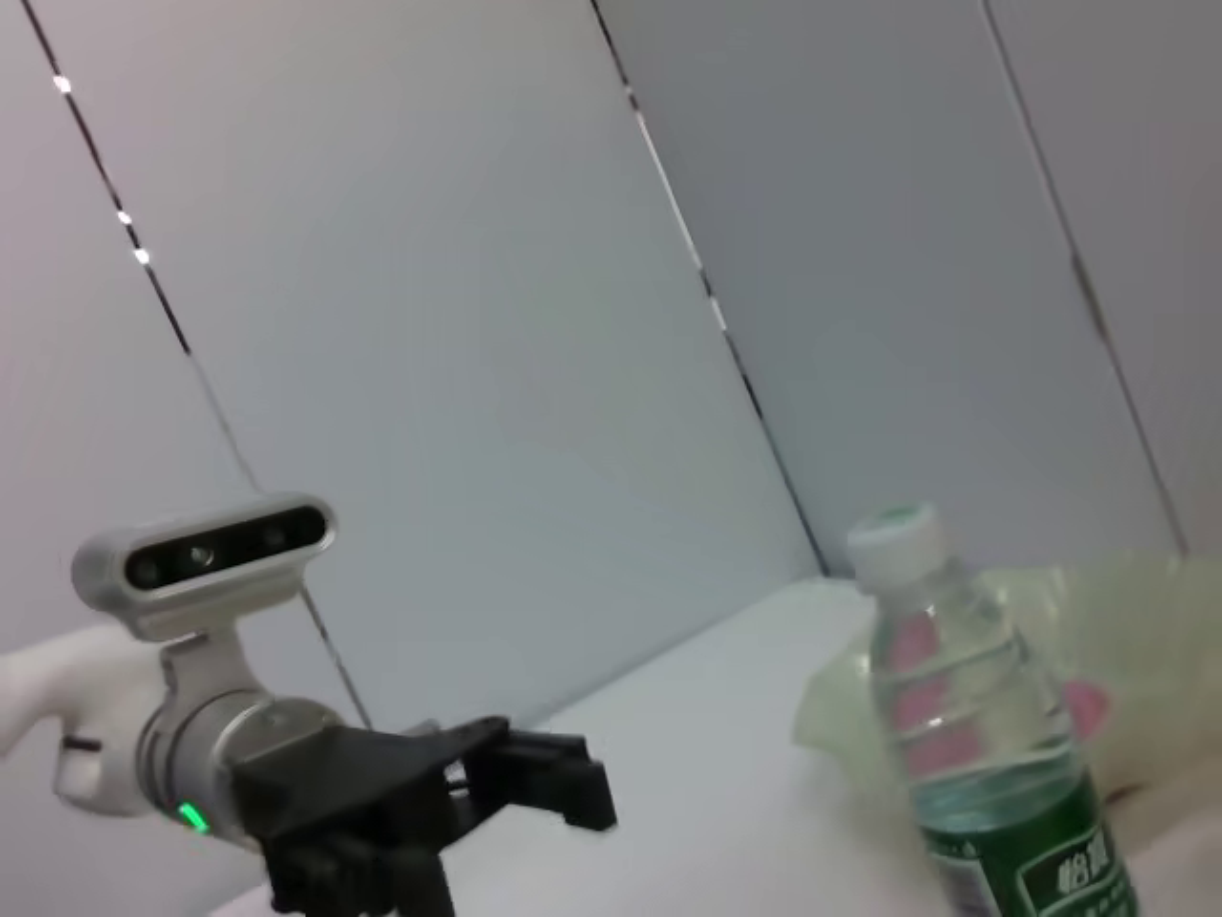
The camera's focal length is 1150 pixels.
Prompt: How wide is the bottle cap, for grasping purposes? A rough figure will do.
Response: 1 inch

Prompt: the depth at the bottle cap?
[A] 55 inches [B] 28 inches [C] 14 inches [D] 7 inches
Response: C

